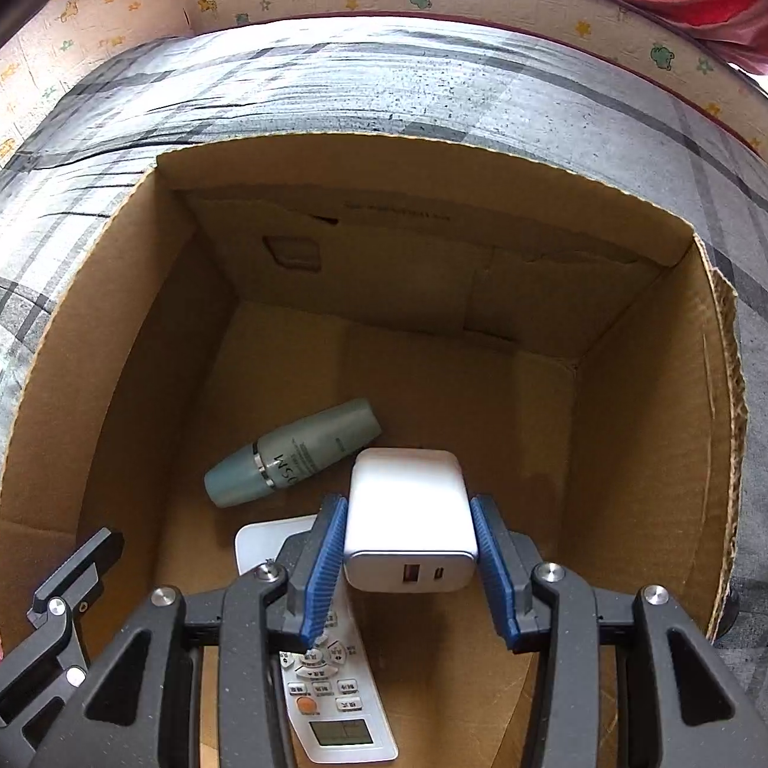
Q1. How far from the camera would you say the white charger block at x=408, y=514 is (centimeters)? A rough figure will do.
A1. 11

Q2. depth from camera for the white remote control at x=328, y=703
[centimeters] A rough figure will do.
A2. 12

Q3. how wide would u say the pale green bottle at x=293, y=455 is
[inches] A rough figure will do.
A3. 1

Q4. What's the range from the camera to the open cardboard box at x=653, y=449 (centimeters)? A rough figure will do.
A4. 10

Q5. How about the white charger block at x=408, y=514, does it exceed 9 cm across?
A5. no

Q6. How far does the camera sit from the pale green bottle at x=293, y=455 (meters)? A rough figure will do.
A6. 0.15

